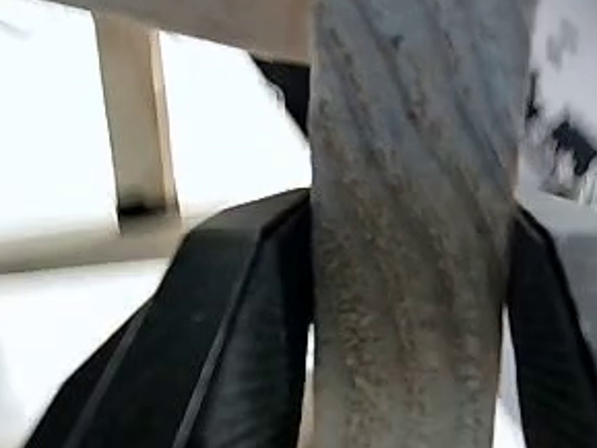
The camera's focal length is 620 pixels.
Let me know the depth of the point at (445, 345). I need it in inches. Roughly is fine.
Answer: 3 inches
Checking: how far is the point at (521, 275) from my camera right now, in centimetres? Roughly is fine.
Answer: 8 centimetres
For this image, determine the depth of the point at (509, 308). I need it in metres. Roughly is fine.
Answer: 0.08 metres
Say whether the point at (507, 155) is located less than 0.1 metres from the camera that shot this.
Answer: yes
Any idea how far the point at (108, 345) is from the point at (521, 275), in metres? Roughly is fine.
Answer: 0.05 metres
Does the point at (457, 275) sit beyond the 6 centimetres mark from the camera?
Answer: yes
